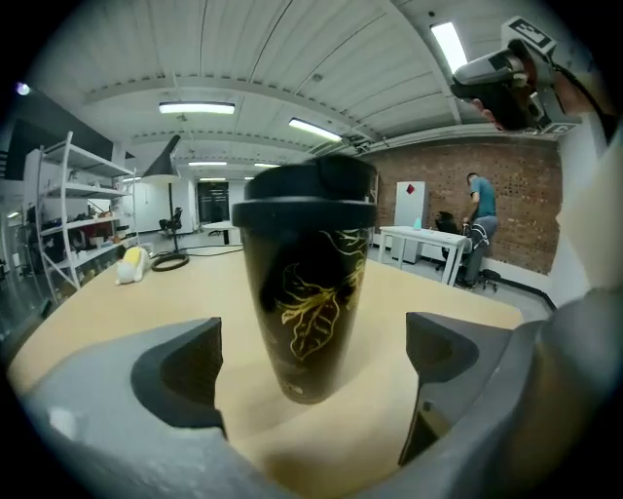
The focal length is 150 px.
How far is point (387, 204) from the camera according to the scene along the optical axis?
127.00 inches

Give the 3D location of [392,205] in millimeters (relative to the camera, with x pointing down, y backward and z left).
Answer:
(-1001, -3138, -1839)

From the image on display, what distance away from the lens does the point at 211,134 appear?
2.441 m

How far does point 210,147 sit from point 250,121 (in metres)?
1.661

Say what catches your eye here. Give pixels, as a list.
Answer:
- bottle (306, 284)

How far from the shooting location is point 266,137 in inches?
123.25

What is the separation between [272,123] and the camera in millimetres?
2488

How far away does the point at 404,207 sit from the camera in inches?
94.89

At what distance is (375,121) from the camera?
229.2 centimetres

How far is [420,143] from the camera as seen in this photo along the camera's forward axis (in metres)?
2.306

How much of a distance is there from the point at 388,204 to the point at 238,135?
12.931 ft

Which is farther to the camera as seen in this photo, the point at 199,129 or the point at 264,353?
the point at 199,129

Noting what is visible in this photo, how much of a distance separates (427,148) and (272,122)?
10.652 ft

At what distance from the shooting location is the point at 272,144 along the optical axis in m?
3.286

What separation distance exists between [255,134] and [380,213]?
3617mm

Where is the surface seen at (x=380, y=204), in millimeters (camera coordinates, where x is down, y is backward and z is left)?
(-1084, -3392, -1634)
